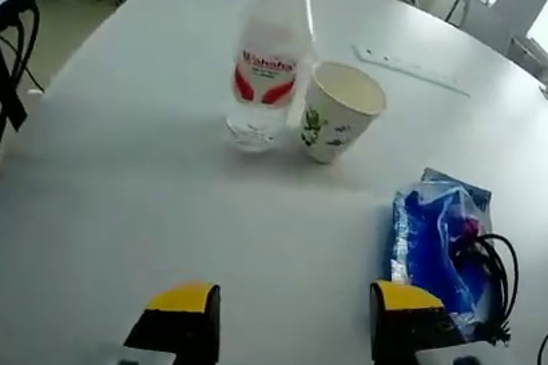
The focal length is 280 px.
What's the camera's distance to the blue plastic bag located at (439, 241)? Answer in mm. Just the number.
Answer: 217
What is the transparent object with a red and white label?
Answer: It is a plastic bottle.
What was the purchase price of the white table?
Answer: The price of the table cannot be determined from the photo.
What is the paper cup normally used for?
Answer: Holding drinks
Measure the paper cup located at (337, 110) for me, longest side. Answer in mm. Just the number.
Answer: 87
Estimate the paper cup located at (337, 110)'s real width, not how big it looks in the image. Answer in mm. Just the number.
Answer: 61
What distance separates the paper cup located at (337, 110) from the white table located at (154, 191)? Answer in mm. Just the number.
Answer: 164
